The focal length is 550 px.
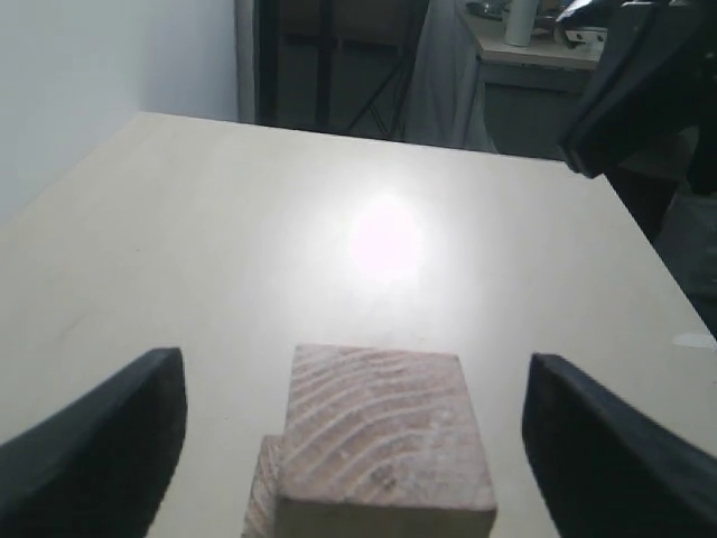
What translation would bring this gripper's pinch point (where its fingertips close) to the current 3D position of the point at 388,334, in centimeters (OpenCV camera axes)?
(2.6, 4.6, 35.6)

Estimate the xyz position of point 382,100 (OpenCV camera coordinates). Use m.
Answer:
(0.119, -0.653, 2.509)

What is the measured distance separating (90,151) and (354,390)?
0.730 metres

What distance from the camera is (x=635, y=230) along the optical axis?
26.50 inches

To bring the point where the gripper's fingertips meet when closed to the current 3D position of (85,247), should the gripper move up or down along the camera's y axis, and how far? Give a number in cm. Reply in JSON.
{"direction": "up", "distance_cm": 2.9}

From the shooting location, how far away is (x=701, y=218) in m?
1.786

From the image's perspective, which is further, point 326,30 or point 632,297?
point 326,30

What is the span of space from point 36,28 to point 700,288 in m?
1.965

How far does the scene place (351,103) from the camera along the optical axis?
8.520 feet

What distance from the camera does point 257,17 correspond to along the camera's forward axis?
4.167 ft

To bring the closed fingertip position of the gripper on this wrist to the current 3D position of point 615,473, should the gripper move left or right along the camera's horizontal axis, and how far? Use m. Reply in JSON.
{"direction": "right", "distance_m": 0.038}

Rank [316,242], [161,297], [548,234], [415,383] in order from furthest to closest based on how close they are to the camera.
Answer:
[548,234] → [316,242] → [161,297] → [415,383]

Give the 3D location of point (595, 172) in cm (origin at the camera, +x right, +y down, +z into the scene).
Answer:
(10.7, -3.2, 24.8)

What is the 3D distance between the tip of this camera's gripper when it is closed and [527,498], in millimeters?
292

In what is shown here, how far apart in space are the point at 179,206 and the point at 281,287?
18.8 cm

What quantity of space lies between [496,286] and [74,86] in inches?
21.38

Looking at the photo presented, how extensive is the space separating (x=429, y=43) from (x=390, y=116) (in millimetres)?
364

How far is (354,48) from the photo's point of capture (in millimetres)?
3412

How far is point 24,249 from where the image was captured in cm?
53.2

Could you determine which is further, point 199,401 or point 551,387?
point 199,401

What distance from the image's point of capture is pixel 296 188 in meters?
0.687

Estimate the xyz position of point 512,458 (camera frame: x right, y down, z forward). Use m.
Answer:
(0.107, 0.147, 0.381)

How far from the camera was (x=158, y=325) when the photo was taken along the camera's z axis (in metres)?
0.461

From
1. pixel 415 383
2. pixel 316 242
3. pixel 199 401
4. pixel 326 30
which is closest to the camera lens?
pixel 415 383

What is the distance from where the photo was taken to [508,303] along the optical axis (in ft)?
1.735

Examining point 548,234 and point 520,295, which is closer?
point 520,295

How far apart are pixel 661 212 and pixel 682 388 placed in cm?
172.0
